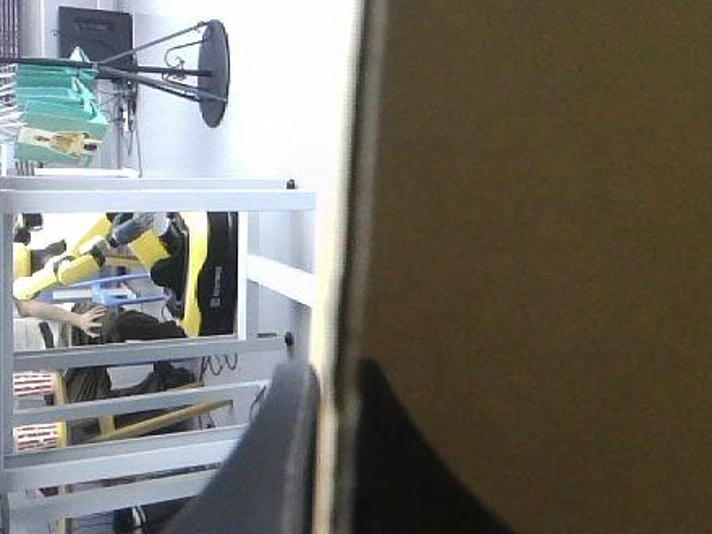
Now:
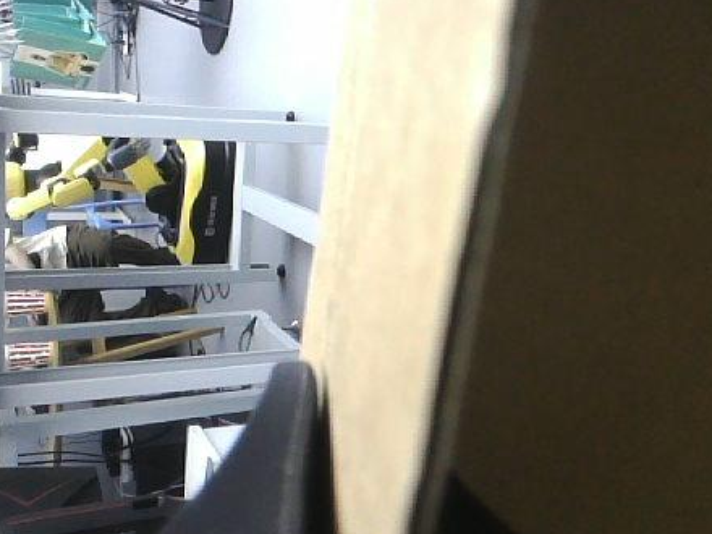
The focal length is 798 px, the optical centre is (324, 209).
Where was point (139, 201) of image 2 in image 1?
[145, 275]
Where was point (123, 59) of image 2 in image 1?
[124, 135]
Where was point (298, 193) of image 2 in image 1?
[301, 259]
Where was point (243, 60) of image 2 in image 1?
[242, 132]
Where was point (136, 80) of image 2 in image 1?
[138, 156]
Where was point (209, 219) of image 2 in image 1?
[215, 290]
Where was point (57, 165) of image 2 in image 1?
[62, 244]
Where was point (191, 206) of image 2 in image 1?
[196, 277]
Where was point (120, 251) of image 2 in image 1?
[127, 327]
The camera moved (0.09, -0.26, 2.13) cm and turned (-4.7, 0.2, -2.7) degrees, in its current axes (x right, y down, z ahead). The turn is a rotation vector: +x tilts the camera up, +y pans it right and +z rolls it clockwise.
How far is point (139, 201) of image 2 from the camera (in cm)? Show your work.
Same point in image 1: (145, 275)
Lens distortion: small
Corrected for the turn = (145, 275) rotated by (4.7, -0.2, 2.7) degrees = (141, 201)
Parallax in x = 141 − 139 = 2 px, too small to triangulate
Depth by eye ≈ 372.4 cm
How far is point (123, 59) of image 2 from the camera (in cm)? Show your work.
Same point in image 1: (124, 135)
Lens distortion: small
Corrected for the turn = (124, 135) rotated by (4.7, -0.2, 2.7) degrees = (124, 59)
Parallax in x = 124 − 123 = 1 px, too small to triangulate
Depth by eye ≈ 496.3 cm
